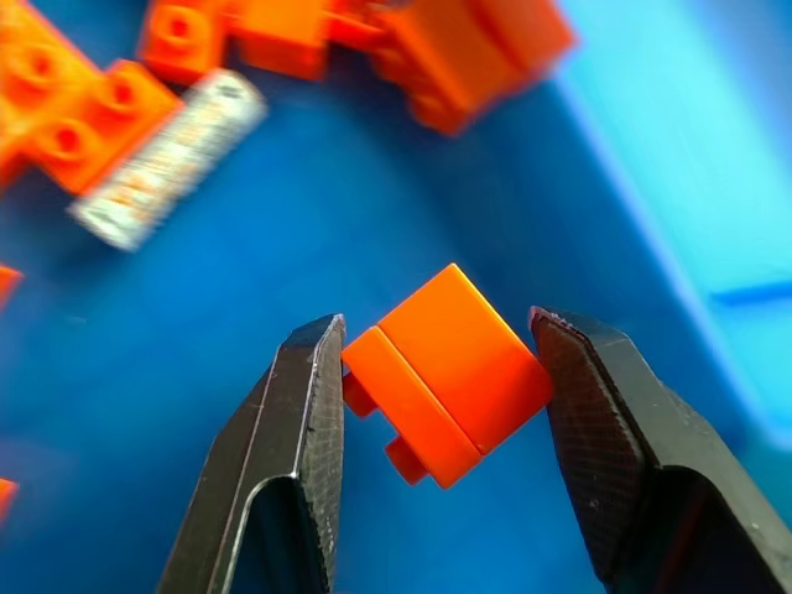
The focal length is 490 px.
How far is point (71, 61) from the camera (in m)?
0.114
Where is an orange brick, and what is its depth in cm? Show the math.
Position in the image: (468, 358)
Edge pixels: (416, 292), (522, 423)
Apparent size = √((522 − 416)² + (423 − 292)²) = 169 px
Real size ≈ 3.2 cm
Depth = focal length × real size ÷ apparent size = 490 × 3.2 ÷ 169 = 9.3 cm
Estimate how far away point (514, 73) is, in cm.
12.5
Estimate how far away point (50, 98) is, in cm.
11.3
